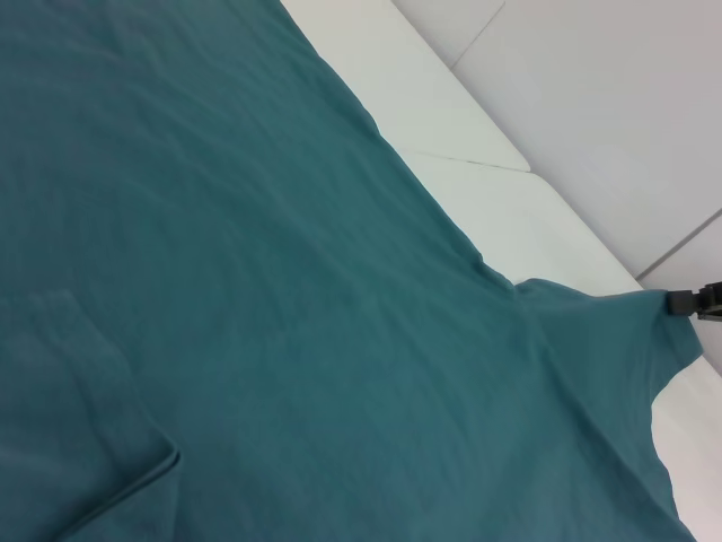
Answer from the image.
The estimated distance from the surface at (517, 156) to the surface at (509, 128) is 5.9 centimetres.
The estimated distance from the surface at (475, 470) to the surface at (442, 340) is 9.3 centimetres.
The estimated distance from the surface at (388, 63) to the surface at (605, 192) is 29.8 centimetres.
